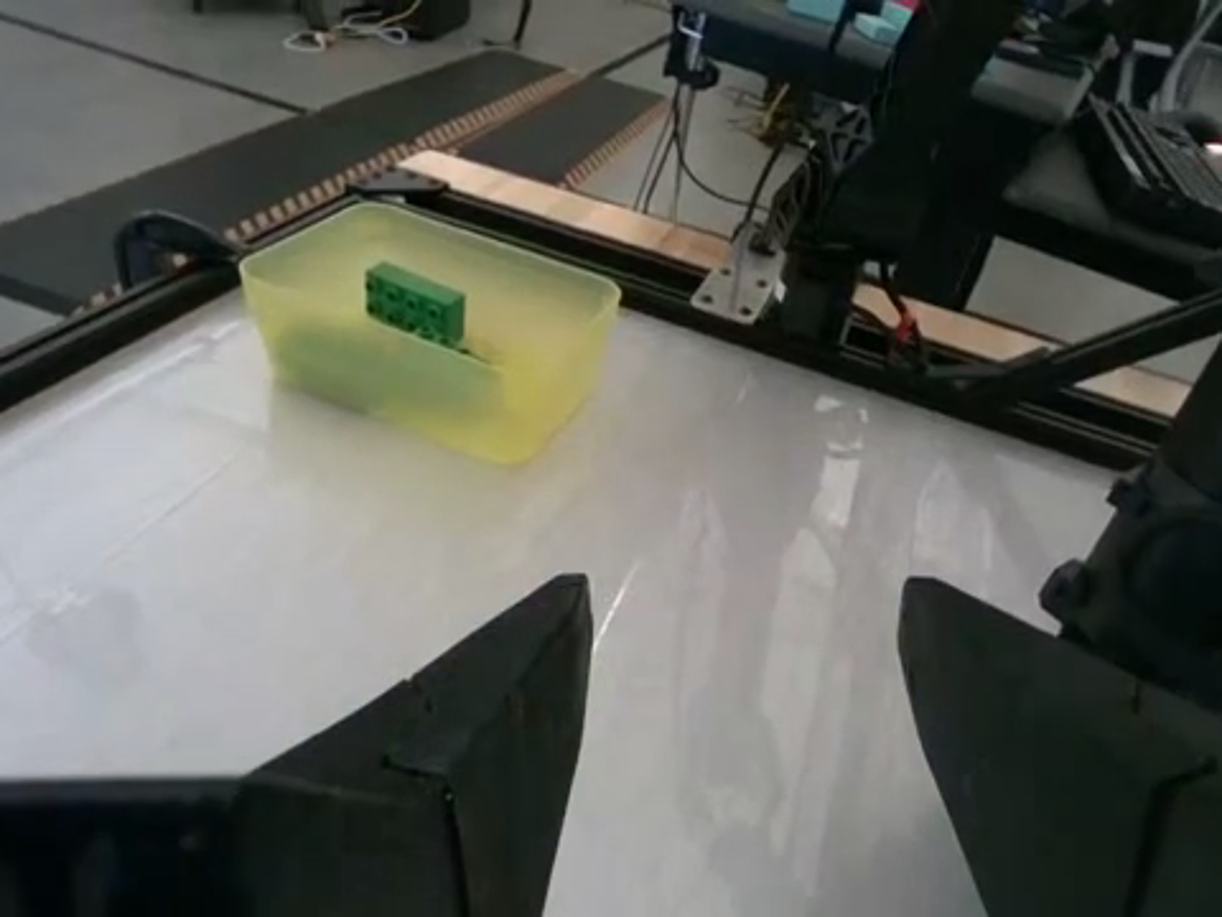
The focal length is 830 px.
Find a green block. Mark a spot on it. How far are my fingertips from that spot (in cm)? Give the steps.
Where the fingertips would meet: pixel (750, 609), depth: about 11.0 cm
Green block: pixel (416, 304), depth: about 49.7 cm
Ahead = object depth - fingertip depth = 49.7 - 11.0 = 38.7 cm
Right of the fingertips: about -16.6 cm
Down from the fingertips: about -11.6 cm
Straight-line distance = sqrt(ahead^2 + right^2 + down^2) = sqrt(38.7^2 + (-16.6)^2 + (-11.6)^2) = 43.7 cm
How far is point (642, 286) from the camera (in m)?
0.624
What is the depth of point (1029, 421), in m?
0.568
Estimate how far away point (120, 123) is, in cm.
252.5
